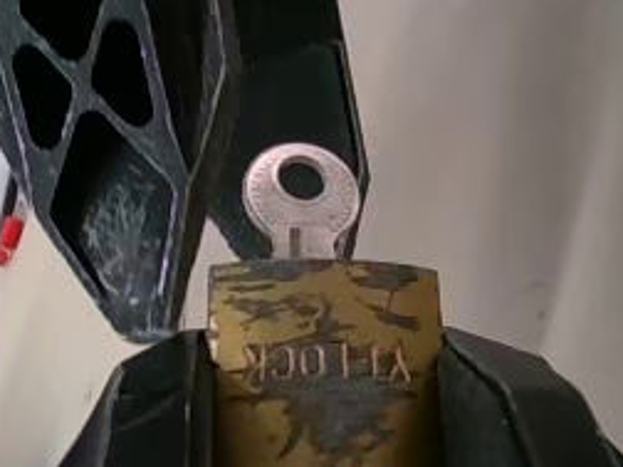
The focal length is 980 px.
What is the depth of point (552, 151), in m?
0.20
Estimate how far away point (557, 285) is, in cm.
19.1
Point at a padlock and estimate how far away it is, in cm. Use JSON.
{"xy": [327, 371], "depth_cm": 9.2}
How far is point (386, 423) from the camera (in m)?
0.09
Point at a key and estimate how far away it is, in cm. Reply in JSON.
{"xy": [302, 201], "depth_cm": 10.3}
